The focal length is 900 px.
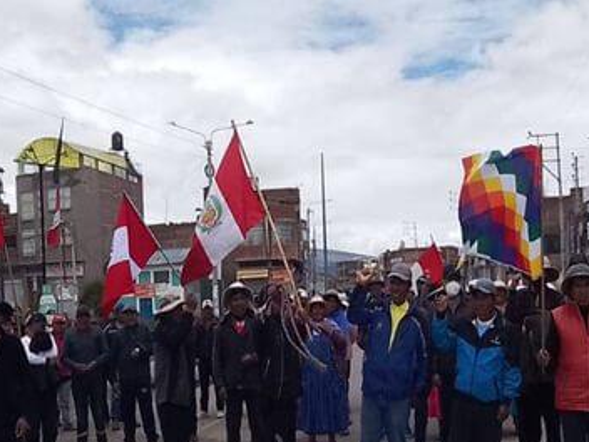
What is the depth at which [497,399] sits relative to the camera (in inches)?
260

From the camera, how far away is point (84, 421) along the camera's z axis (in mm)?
11072

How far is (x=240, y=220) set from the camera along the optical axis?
8.77 meters

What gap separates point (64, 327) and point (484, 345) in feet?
23.4

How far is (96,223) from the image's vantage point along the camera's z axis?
65945 mm

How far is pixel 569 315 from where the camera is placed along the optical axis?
634cm

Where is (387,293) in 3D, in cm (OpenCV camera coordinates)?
(75, 59, 720)

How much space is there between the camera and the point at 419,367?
703 cm

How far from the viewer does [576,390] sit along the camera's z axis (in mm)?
6190

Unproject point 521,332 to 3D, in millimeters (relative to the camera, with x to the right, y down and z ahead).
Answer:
(1728, 846, 6741)

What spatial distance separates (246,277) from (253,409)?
135 ft

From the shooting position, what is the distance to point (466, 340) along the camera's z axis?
266 inches

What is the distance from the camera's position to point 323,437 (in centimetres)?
1126

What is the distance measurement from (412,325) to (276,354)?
112 cm

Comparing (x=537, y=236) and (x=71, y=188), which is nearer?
(x=537, y=236)

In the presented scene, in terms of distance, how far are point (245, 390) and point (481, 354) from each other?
2.72 m

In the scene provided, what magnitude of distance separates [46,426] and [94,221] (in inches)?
2209

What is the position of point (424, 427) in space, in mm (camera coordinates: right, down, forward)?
(1377, 2191, 9350)

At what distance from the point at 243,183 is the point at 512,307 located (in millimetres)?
2979
